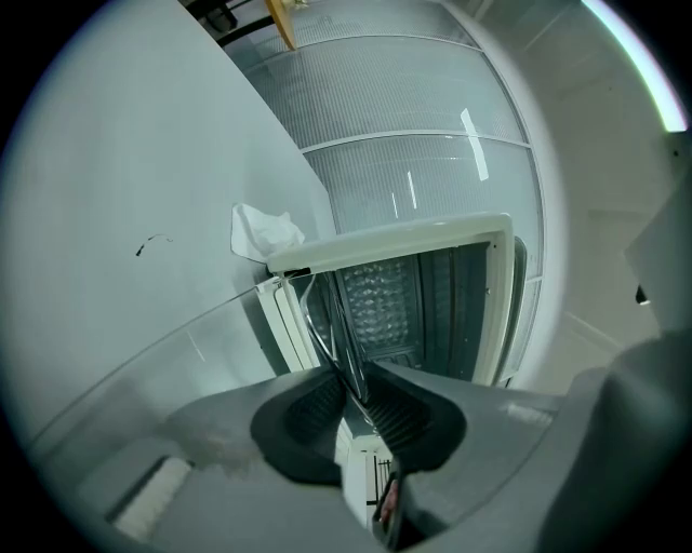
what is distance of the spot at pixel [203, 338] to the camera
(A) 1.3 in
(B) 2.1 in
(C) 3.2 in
C

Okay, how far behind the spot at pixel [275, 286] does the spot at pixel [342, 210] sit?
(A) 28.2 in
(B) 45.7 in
A

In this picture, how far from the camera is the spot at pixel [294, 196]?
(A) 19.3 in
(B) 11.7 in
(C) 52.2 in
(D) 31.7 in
B

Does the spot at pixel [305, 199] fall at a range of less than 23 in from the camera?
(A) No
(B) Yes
B

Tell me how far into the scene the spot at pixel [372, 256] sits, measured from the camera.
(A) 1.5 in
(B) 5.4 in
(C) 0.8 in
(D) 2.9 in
B

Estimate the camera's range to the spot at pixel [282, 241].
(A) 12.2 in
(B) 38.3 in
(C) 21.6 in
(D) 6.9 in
D

